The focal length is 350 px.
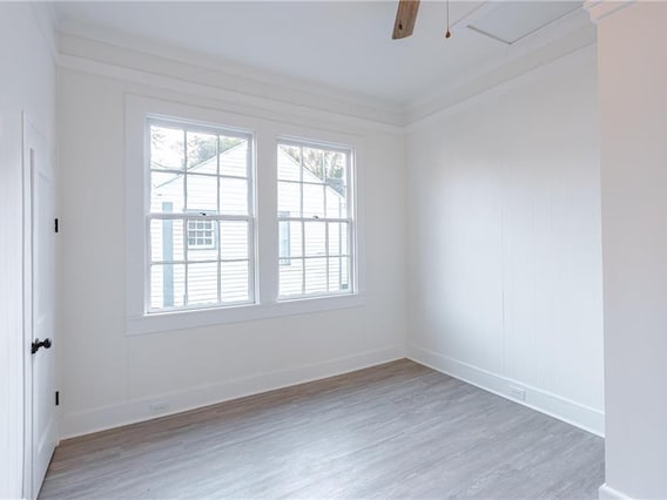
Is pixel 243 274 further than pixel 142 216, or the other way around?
pixel 243 274

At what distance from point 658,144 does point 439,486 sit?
2.02 m

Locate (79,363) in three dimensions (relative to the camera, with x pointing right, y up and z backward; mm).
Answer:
(-1845, -824, -2565)

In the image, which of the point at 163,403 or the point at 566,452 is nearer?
the point at 566,452

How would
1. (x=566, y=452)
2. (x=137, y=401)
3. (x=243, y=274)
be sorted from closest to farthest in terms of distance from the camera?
(x=566, y=452) → (x=137, y=401) → (x=243, y=274)

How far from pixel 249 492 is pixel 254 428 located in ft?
2.25

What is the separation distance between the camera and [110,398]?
266 cm

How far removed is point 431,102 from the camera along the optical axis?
12.5ft

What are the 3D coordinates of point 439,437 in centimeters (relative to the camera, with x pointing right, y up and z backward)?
(75, -132, -245)

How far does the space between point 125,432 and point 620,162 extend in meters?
3.50

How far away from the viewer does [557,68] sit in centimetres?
267

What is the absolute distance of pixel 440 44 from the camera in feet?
9.32

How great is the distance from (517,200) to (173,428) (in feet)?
10.9

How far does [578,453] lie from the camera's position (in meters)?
2.22

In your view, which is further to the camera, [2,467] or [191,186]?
[191,186]

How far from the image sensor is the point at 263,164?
10.9 feet

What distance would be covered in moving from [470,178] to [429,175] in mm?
562

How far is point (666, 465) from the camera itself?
1502mm

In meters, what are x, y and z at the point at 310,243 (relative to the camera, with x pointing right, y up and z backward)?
(-0.24, 0.07, -3.70)

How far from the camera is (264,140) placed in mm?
3318

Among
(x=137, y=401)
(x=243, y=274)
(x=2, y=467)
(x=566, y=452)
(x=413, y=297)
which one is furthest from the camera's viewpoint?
(x=413, y=297)

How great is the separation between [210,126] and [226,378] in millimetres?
2241

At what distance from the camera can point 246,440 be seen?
2465mm
